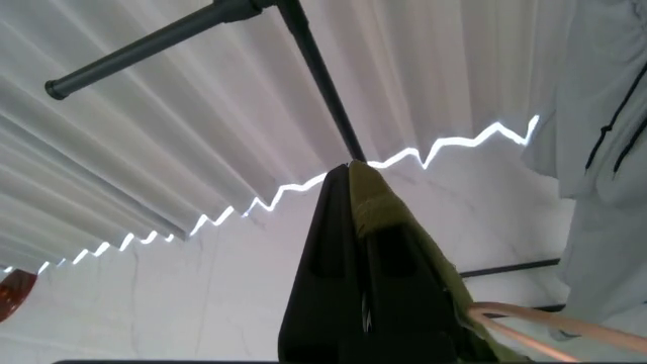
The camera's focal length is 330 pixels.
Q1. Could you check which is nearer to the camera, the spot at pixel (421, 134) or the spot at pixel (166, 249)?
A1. The spot at pixel (421, 134).

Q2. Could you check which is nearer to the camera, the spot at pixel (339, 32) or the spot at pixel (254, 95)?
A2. The spot at pixel (339, 32).

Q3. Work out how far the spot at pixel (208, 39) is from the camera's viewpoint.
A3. 103 cm.

